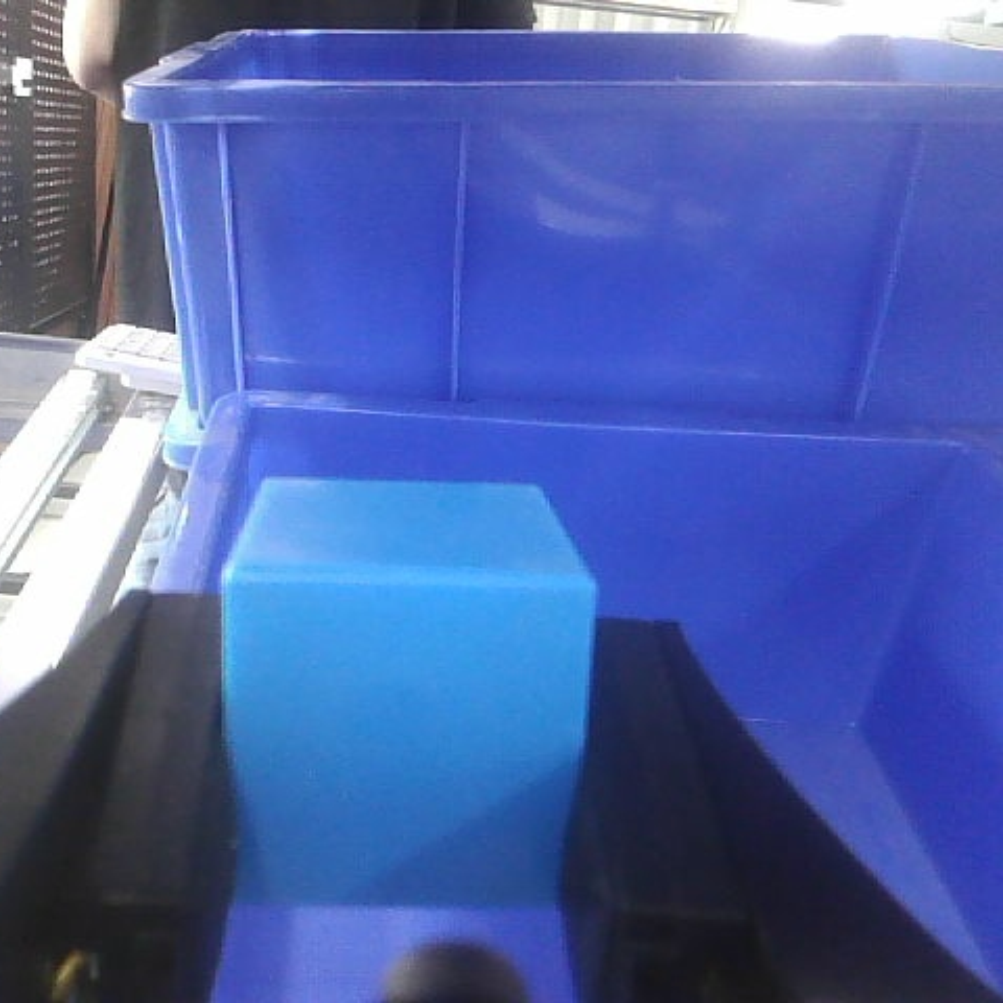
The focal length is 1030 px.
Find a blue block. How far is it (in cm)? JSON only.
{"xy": [410, 627], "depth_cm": 9.4}
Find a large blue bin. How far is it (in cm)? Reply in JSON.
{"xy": [703, 224], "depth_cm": 43.1}
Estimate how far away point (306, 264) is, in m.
0.447
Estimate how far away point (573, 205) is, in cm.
43.0
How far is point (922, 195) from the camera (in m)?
0.421
